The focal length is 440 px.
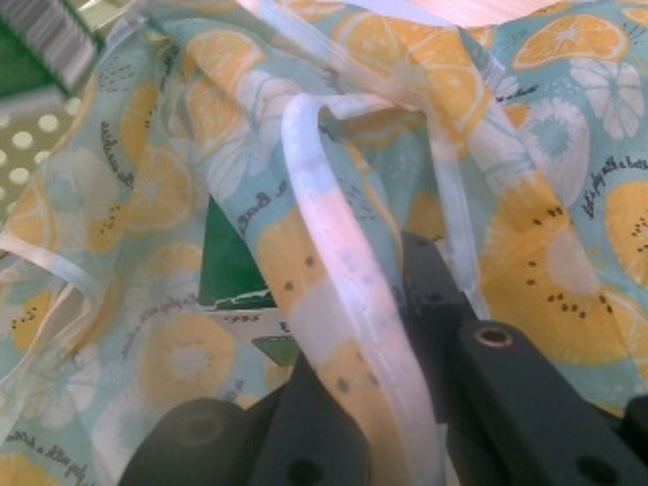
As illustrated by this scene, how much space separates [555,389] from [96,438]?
0.680ft

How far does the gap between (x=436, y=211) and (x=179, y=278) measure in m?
0.143

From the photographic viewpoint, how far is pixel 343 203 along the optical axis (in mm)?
77

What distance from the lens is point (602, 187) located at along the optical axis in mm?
167

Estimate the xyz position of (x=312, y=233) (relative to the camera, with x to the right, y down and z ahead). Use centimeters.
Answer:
(-0.2, -0.2, 7.4)

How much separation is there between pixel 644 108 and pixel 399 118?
12.1 centimetres

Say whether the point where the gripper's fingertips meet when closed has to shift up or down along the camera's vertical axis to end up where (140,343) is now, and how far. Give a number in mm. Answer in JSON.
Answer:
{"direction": "down", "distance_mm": 42}

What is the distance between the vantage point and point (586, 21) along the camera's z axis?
19.9 centimetres

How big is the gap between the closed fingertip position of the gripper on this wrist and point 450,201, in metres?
0.030

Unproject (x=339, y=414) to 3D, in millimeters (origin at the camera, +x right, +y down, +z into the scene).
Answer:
(2, 24, 62)

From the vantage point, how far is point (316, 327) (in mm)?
71

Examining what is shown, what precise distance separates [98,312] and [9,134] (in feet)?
0.326

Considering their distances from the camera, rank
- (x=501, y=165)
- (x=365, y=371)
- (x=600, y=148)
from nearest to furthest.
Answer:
(x=365, y=371) → (x=501, y=165) → (x=600, y=148)

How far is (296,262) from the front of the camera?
0.075 meters

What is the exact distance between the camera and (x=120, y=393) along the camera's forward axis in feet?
0.681

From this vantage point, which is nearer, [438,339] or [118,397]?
[438,339]

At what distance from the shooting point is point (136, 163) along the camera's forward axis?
19.3 cm

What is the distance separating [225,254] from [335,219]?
6.7 cm

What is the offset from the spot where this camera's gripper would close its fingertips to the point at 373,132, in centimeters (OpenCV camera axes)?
(-0.1, -3.9, 1.6)

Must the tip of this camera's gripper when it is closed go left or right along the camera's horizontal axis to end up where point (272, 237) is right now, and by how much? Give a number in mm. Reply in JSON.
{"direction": "left", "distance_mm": 25}

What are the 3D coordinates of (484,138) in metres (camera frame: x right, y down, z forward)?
(0.046, -0.030, 0.124)

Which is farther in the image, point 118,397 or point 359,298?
point 118,397

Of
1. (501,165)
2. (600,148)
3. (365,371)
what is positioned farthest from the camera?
(600,148)

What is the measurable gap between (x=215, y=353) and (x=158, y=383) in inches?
1.13

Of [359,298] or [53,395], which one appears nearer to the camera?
[359,298]

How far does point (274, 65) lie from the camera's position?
0.114m

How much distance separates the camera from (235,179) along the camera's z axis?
0.092 metres
